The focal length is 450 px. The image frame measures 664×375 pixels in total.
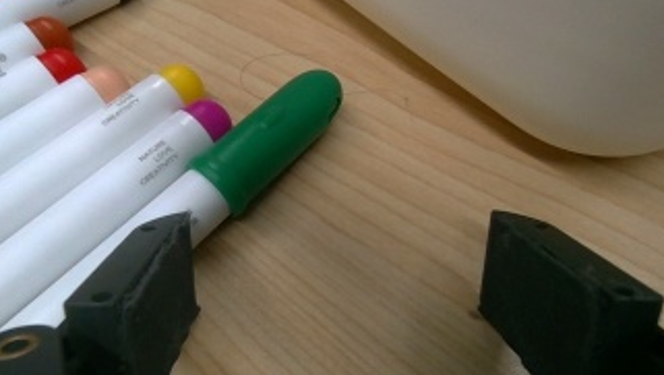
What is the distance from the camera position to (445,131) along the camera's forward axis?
0.442 feet

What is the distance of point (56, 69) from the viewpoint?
0.125 meters

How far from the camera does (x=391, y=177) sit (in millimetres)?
126

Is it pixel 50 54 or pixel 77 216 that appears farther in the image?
pixel 50 54

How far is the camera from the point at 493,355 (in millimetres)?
102

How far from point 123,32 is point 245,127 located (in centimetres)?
7.2

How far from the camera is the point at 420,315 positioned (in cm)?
10.6

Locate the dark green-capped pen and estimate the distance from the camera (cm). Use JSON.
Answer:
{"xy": [272, 135], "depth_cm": 11.5}

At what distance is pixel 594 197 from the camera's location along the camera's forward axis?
0.125m

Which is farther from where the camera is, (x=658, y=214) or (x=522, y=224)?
(x=658, y=214)

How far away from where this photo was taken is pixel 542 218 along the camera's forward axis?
0.121 meters

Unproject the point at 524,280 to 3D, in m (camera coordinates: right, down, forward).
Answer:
(0.033, 0.016, 0.080)

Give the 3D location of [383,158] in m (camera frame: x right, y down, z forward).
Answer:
(0.014, -0.008, 0.129)

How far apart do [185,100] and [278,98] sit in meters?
0.027

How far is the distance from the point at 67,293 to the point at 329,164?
0.237ft

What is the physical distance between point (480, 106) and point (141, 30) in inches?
4.51

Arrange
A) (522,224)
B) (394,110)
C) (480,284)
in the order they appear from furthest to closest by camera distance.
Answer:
1. (394,110)
2. (480,284)
3. (522,224)

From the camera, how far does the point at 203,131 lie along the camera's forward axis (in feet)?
0.378
